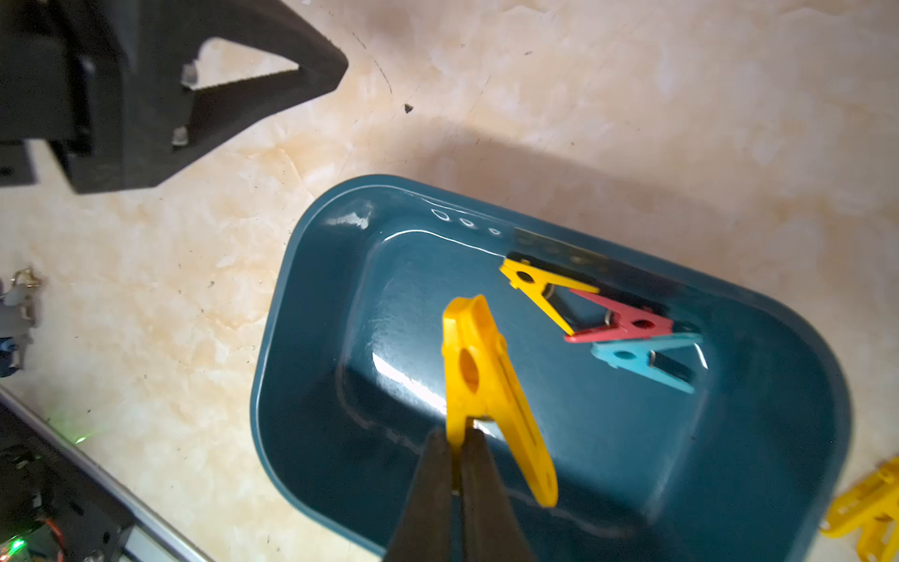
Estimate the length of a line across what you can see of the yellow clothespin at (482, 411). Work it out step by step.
Actual span ≈ 2.2 cm
Opposite edges: (446, 425), (524, 395)
Apparent span = √((524 - 446)² + (425 - 395)²) = 84 px
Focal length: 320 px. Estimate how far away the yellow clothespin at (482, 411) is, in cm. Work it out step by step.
Depth = focal length · actual span / apparent span = 320 · 2.2 / 84 = 8.4 cm
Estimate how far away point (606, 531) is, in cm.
19.2
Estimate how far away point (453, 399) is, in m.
0.083
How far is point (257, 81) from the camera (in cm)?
11.4
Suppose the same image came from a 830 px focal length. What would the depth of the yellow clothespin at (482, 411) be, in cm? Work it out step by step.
Depth = focal length · actual span / apparent span = 830 · 2.2 / 84 = 21.7 cm
